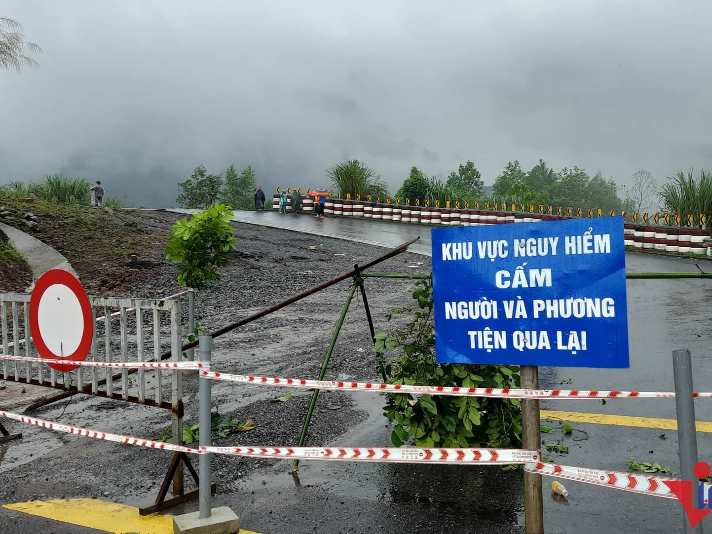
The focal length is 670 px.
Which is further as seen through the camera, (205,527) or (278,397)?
(278,397)

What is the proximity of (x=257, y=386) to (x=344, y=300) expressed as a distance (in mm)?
6746

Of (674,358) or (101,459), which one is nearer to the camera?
(674,358)

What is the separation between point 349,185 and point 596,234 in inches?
1594

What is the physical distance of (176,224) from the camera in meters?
6.17

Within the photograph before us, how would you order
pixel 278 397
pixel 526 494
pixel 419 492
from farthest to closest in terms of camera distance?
pixel 278 397 → pixel 419 492 → pixel 526 494

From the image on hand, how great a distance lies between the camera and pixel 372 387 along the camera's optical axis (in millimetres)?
4386

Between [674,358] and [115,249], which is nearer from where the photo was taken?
[674,358]

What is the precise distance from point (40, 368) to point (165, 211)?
27581mm

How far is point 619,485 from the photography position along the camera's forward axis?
11.9 feet

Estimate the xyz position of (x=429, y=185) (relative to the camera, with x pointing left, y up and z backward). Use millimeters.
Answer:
(-4668, 5178, -42354)

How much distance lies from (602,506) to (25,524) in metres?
3.89

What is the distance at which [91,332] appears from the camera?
18.4ft

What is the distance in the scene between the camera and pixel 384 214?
38.5 m

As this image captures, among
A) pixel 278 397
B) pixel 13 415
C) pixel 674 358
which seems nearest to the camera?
pixel 674 358

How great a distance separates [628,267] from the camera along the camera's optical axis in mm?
18690

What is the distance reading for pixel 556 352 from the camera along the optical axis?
3650mm

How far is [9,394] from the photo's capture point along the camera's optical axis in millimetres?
8505

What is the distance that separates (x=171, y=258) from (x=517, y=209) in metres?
33.4

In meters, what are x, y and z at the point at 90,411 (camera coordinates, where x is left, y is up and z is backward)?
(2.95, -1.60, -7.52)

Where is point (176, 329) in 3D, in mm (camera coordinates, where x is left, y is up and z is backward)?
(1264, -445, -4766)

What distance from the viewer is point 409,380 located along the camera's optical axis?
16.6 feet

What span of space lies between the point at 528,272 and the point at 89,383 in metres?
4.65
